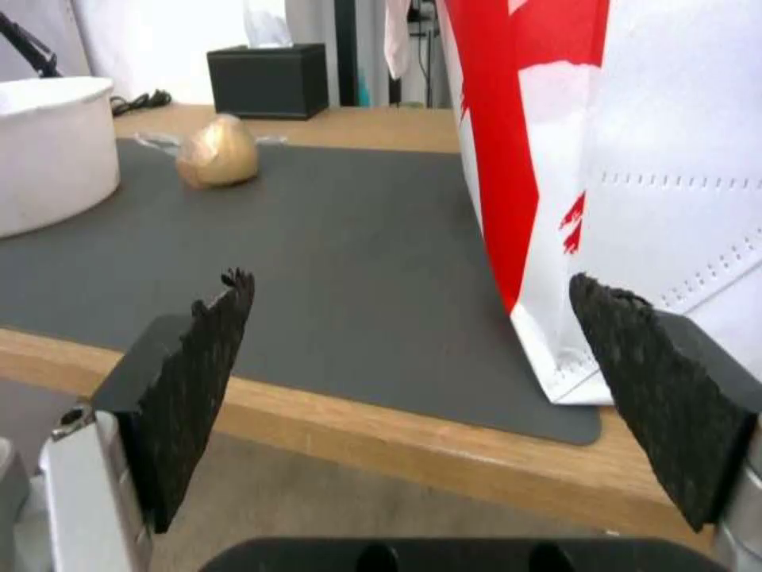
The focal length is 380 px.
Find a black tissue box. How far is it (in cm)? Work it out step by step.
Location: (268, 82)
Opposite edges: (212, 84), (326, 80)
Apparent size = sqrt((326 - 212)^2 + (84 - 80)^2) = 114 px
Physical size ≈ 22.8 cm
Distance from the camera = focal length * physical size / apparent size = 380 * 22.8 / 114 = 76.0 cm
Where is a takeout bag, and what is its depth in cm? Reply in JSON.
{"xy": [609, 116], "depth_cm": 17.2}
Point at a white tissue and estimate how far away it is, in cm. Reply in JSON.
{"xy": [266, 25], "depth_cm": 74.4}
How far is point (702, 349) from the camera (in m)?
0.082
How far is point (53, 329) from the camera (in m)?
0.293
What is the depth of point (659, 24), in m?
0.157
